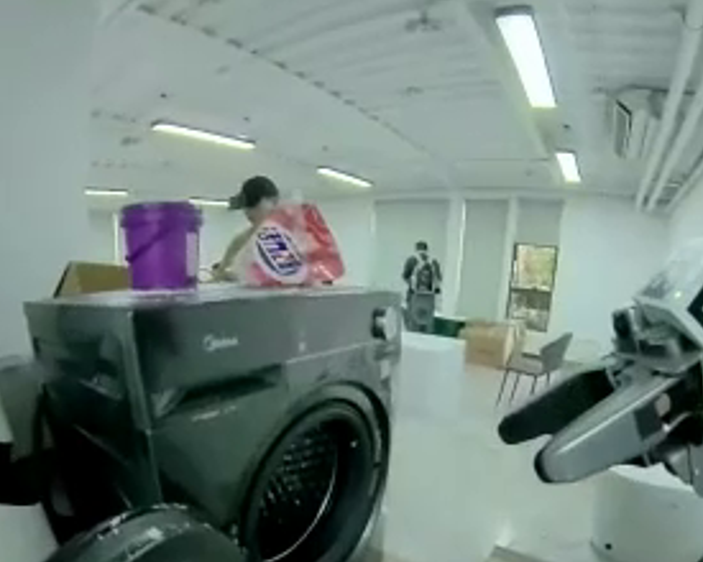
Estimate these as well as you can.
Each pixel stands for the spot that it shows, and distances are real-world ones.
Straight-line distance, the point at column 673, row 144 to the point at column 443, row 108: 2.08 metres.
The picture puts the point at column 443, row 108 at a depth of 3.94 metres.
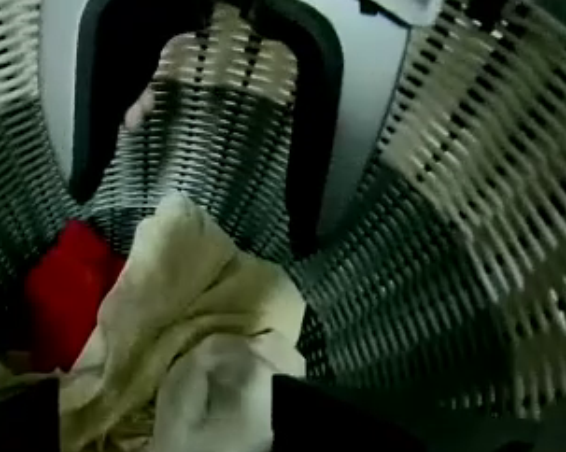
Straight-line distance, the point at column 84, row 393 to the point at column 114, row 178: 0.21 metres.
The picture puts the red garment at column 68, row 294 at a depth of 0.19 metres.
